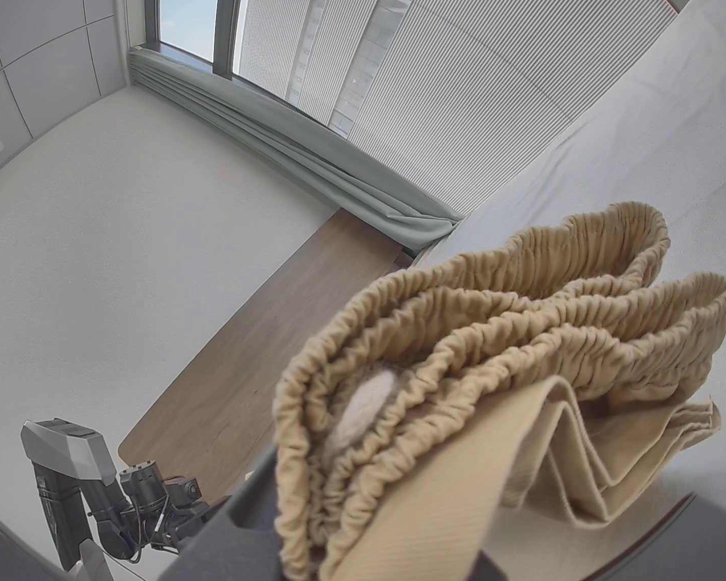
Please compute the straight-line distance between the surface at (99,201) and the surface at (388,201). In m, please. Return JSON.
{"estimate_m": 1.427}
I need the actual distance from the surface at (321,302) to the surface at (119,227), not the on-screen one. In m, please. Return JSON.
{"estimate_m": 1.005}
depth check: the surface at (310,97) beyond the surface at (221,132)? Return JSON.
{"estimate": false}
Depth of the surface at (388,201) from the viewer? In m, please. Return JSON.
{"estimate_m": 1.170}
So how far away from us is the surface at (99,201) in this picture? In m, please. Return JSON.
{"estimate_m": 0.865}
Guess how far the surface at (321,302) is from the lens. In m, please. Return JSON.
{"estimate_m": 1.084}
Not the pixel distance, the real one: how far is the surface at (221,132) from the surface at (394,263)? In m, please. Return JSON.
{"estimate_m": 1.313}
